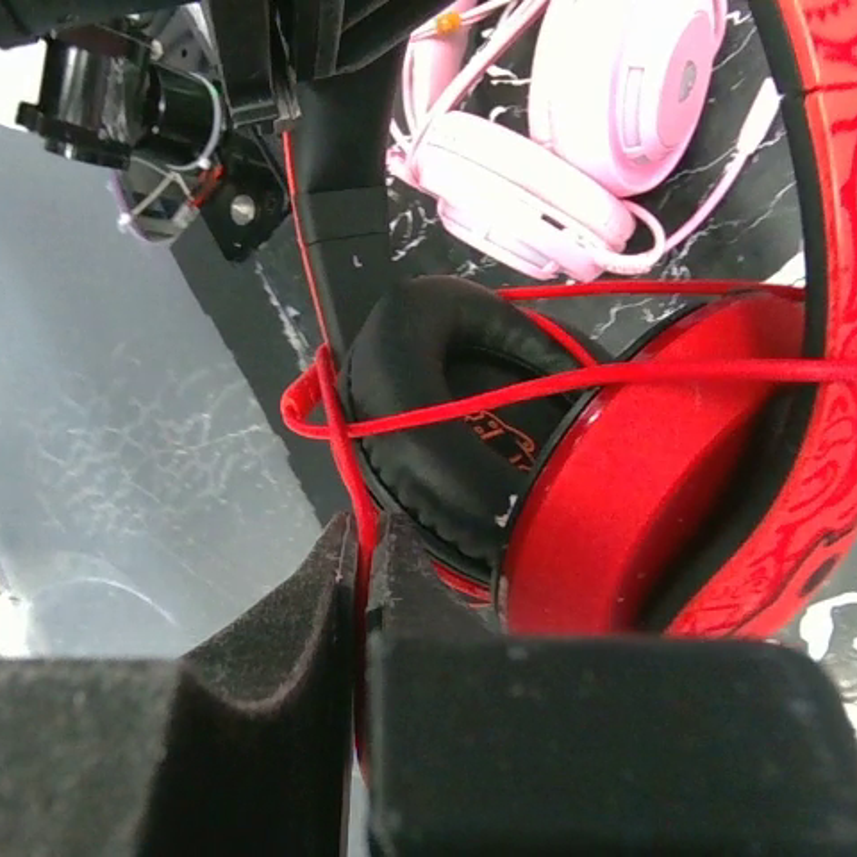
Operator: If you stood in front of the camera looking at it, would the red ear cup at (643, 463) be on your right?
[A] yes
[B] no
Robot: [B] no
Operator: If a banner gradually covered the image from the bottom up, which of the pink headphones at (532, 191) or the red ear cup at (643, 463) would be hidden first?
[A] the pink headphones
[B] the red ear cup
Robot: [B] the red ear cup
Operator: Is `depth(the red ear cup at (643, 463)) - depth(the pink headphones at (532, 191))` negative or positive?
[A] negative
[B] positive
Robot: [A] negative
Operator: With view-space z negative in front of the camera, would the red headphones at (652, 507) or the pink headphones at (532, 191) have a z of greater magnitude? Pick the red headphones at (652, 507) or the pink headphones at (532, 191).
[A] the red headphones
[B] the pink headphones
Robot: [B] the pink headphones
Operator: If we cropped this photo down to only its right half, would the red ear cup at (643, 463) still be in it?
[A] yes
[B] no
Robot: [A] yes
